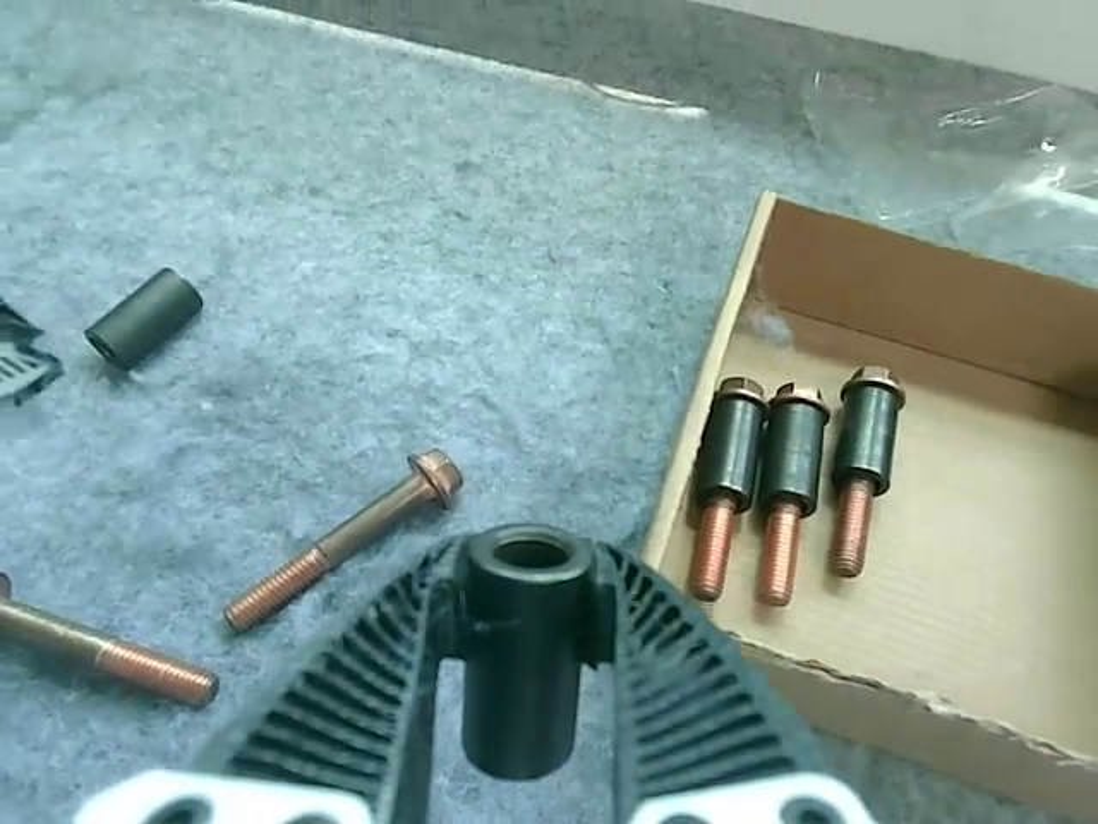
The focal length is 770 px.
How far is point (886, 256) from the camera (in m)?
0.262
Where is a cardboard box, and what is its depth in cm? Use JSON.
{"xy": [951, 660], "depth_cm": 22.2}
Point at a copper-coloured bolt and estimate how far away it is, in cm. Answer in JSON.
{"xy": [726, 467], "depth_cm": 23.3}
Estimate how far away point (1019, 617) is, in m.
0.230
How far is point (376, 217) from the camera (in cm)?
30.7
